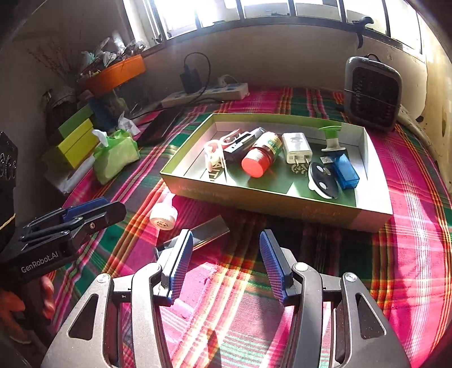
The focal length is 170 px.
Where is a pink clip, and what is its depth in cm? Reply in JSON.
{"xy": [214, 155], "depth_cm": 21.8}
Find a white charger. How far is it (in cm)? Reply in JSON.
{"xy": [296, 148], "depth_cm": 19.0}
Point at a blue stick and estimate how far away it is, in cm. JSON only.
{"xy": [344, 169], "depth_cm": 16.0}
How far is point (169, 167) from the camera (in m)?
0.195
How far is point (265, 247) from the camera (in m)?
0.105
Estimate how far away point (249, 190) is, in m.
0.145
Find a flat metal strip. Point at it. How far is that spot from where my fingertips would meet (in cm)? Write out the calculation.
Where the fingertips would meet: at (226, 238), depth ≈ 12.9 cm
Flat metal strip: at (203, 230), depth ≈ 15.9 cm
Forward = object depth - fingertip depth = 15.9 - 12.9 = 3.0 cm
Right of the fingertips ≈ -2.1 cm
Down from the fingertips ≈ 0.1 cm
Total distance = √(forward² + right² + down²) = √(3.0² + (-2.1)² + 0.1²) = 3.7 cm
